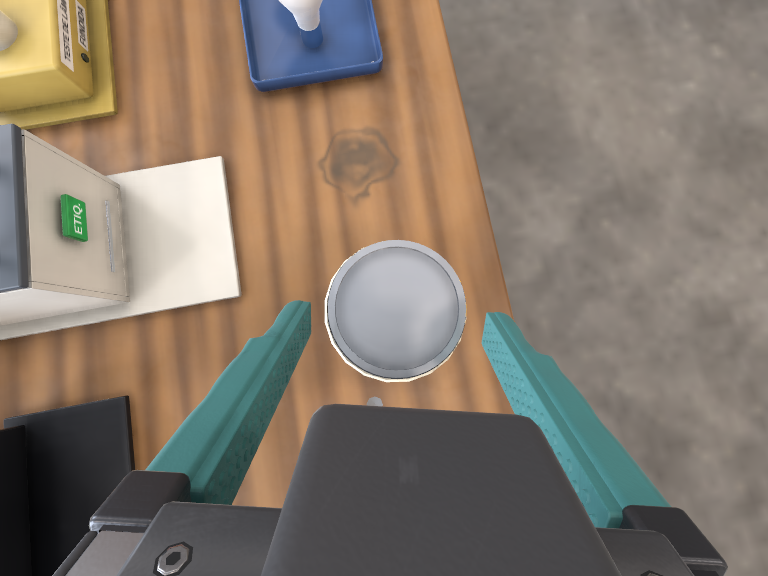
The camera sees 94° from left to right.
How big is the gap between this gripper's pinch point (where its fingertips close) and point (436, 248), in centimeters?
25.9

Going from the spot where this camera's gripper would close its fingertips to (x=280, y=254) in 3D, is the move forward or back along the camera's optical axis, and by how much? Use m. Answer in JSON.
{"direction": "forward", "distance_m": 0.244}

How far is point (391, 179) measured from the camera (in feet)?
1.392

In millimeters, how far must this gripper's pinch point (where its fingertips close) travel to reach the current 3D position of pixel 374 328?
29

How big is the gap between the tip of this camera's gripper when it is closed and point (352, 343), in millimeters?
37

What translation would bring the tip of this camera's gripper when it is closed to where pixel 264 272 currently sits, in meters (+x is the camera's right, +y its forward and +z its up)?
(-0.144, 0.241, 0.034)

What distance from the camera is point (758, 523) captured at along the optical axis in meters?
1.205

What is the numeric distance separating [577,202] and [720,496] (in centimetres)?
112.8

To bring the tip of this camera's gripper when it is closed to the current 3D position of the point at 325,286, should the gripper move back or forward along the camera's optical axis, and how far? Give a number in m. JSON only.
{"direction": "forward", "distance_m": 0.239}

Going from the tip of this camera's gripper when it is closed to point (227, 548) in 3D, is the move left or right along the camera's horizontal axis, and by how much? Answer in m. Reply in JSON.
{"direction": "left", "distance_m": 0.029}

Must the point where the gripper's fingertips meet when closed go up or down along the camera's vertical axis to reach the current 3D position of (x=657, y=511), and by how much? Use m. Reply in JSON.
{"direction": "down", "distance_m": 0.028}

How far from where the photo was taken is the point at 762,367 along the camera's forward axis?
1.277 meters

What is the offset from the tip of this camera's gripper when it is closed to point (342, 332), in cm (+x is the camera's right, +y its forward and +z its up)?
(-2.9, 2.6, -0.8)

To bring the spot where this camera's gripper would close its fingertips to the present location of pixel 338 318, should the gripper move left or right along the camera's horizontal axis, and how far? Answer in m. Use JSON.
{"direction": "left", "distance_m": 0.031}

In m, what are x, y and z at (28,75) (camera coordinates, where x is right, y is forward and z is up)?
(-0.383, 0.383, 0.229)

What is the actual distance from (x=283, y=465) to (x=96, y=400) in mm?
218

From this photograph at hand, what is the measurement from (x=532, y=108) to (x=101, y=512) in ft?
5.501

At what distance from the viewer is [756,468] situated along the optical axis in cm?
122.9

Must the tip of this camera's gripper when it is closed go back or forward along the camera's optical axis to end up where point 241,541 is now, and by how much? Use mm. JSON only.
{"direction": "back", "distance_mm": 116}

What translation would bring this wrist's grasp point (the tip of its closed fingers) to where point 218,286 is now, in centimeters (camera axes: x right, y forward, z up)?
(-19.2, 23.0, 1.8)
